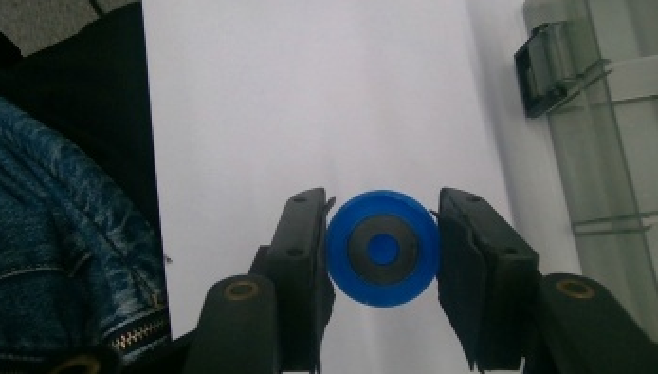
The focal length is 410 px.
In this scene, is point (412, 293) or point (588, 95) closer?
point (412, 293)

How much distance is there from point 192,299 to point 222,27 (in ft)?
0.367

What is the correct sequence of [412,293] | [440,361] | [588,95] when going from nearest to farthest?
[412,293] → [588,95] → [440,361]

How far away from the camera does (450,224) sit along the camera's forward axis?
0.086 m

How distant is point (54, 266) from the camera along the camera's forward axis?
197mm

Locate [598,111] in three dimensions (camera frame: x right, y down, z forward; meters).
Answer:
(0.084, -0.024, 0.125)

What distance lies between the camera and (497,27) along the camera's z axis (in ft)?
0.560

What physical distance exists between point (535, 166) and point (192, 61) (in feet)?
0.482

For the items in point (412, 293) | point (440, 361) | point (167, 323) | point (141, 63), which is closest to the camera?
point (412, 293)

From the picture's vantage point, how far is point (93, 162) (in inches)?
9.63

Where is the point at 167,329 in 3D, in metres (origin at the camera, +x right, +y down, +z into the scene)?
(-0.075, 0.067, 0.194)

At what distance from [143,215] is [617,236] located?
22.5 cm

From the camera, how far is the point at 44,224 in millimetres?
204

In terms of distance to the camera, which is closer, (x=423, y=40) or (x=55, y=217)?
(x=423, y=40)

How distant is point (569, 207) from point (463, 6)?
0.307 ft

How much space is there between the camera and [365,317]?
0.156m

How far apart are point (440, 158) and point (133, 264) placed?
0.157 meters

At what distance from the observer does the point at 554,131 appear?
0.525 feet

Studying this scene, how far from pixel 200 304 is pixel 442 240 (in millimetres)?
108

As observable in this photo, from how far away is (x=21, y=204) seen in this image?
20.4 centimetres

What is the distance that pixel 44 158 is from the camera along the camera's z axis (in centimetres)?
23.4

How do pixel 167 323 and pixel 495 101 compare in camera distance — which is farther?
pixel 167 323

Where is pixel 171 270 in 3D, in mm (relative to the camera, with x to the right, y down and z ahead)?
(-61, 33, 163)
